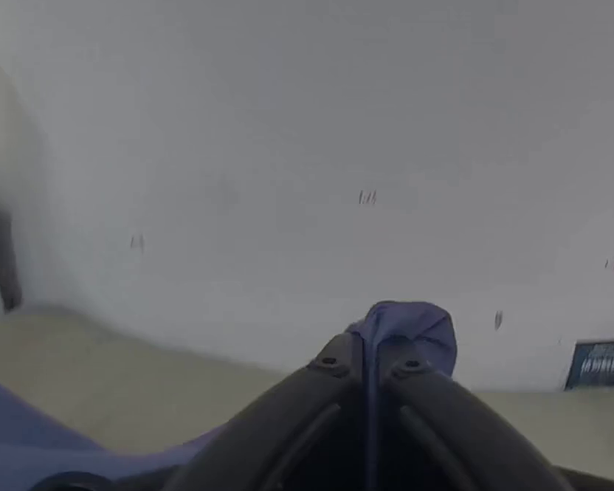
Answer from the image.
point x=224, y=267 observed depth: 109.3 centimetres
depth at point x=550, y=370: 95.9 centimetres
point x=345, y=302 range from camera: 103.5 centimetres
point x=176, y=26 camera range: 93.9 centimetres
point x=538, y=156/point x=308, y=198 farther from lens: point x=308, y=198
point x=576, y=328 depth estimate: 91.1 centimetres
